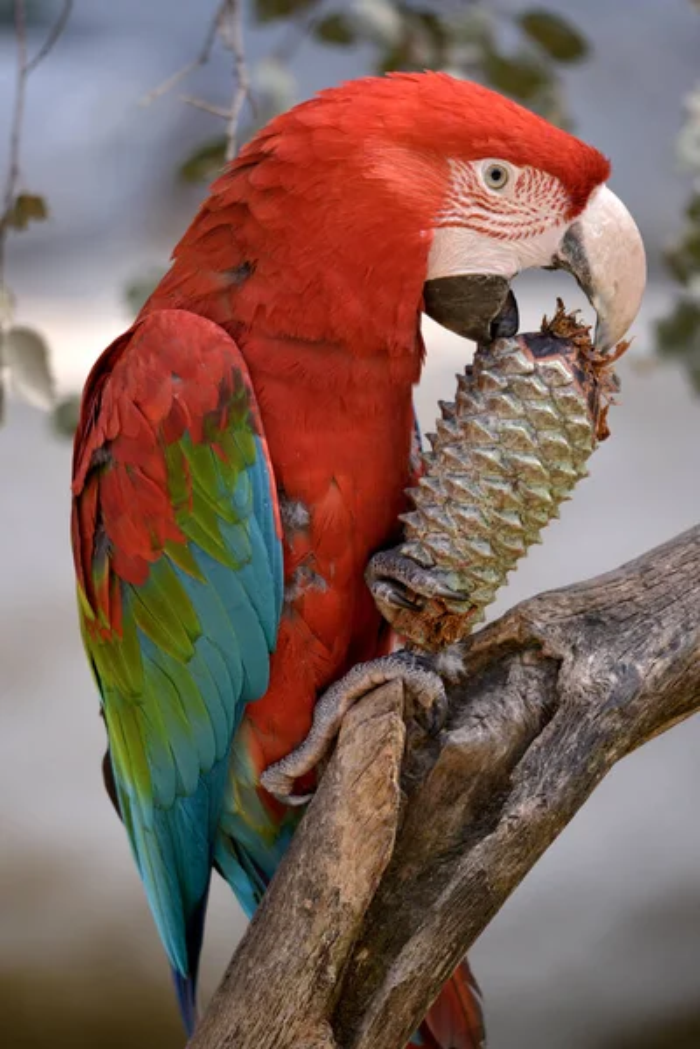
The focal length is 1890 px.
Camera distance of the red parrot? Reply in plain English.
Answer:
The depth is 28.9 in.
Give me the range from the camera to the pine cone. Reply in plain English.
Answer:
About 27.4 in from the camera.
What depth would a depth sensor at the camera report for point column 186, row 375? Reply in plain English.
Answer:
About 28.2 in from the camera.
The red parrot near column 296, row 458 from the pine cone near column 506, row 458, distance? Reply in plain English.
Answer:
My estimate is 3.4 in.
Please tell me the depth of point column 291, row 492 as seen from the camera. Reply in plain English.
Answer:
Looks like 29.1 in.
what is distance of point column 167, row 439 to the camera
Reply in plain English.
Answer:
Depth: 28.6 in.
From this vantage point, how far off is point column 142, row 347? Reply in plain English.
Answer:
It's 28.7 in away.
